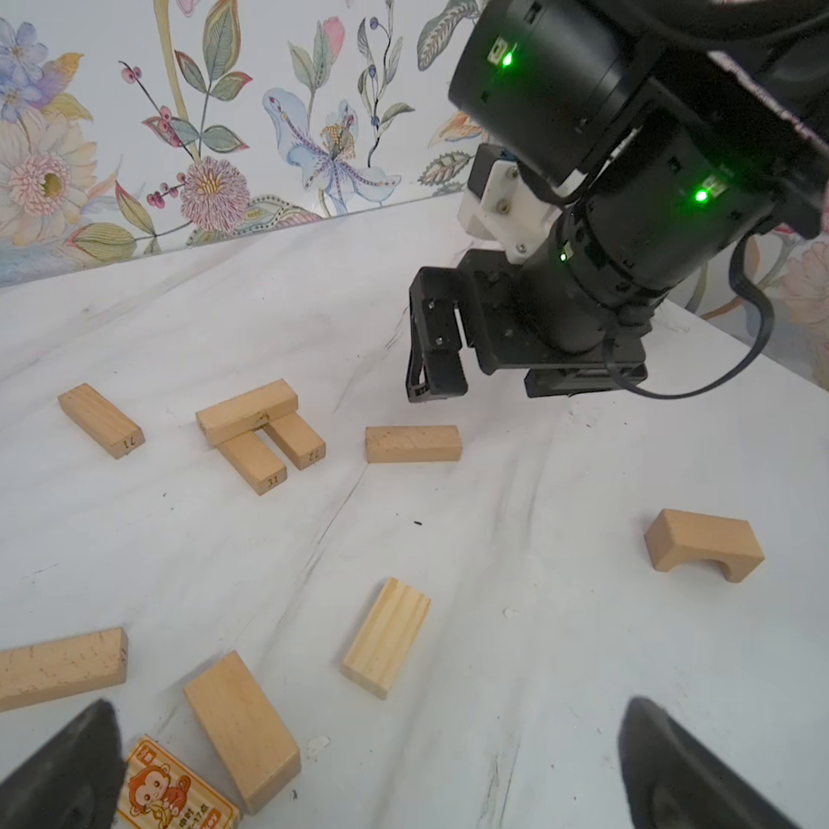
In pixel coordinates where y counts downward from the top row, which of the curved block located at x=684, y=536 or the plain block located at x=240, y=722 has the smaller y value?
Answer: The curved block
Starting above the plain block located at x=240, y=722, does the gripper need to move right in the image to reach the curved block located at x=684, y=536?
Answer: Yes
Would you need to subtract from the plain block located at x=240, y=722's x-coordinate to reach the centre's x?
Answer: No
For the curved block located at x=684, y=536 to be deleted by the crop, which half of the frame should be trimmed off, left or right?
Answer: Right
